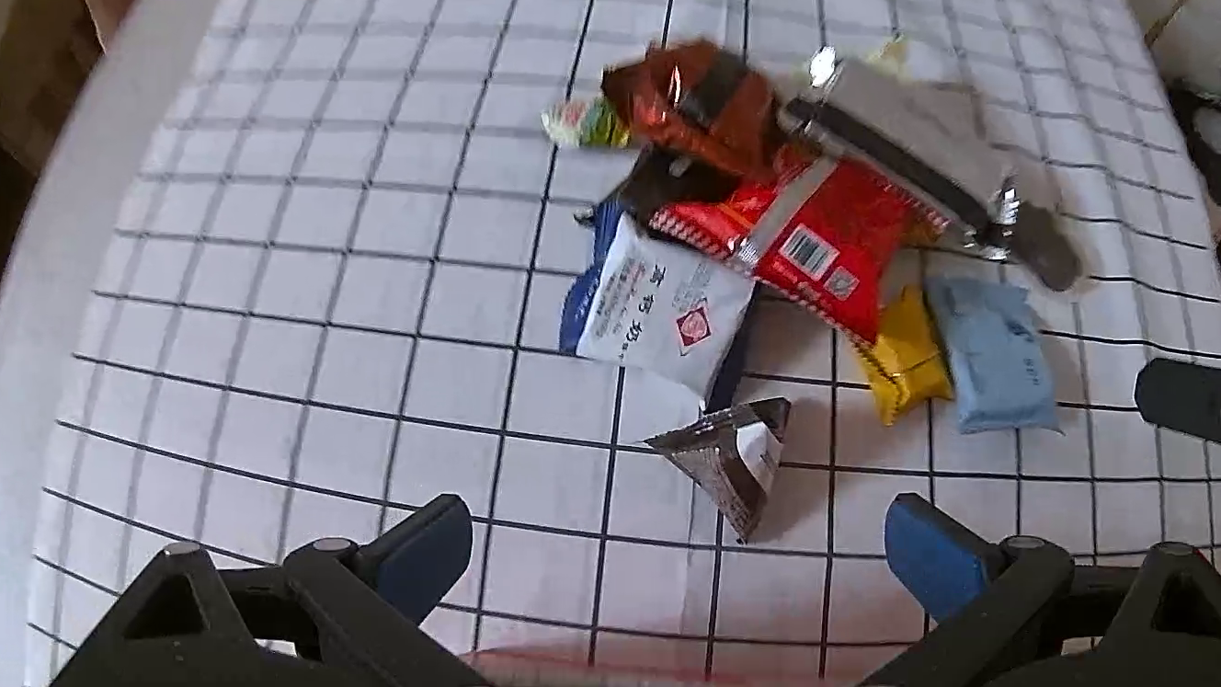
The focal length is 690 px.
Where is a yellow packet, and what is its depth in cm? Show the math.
Position in the image: (904, 366)
Opposite edges: (883, 307), (918, 403)
Size in the image = √((918 − 883)² + (403 − 307)²) = 102 px
Physical size ≈ 4.4 cm
Depth = focal length × physical size ÷ size in the image = 690 × 4.4 ÷ 102 = 29.8 cm
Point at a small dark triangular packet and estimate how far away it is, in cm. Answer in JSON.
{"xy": [730, 449], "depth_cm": 25.1}
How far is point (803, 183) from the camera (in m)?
0.285
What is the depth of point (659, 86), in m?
0.278
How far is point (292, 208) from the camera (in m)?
0.311
